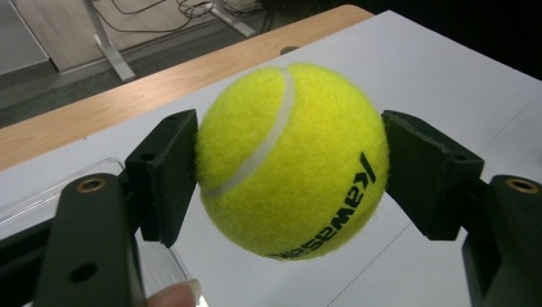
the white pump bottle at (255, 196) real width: Not in the image.
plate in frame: No.
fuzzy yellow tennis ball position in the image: (290, 159)
